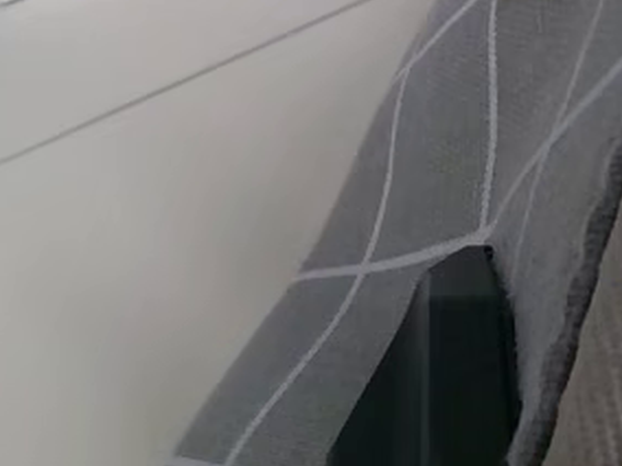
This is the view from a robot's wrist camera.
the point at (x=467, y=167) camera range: 12.2 centimeters
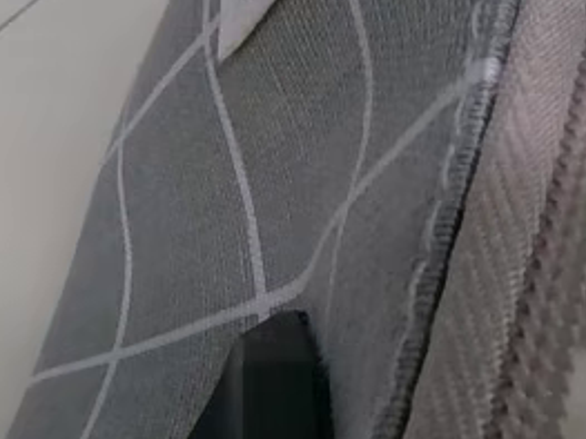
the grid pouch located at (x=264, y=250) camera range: 11.2 centimeters
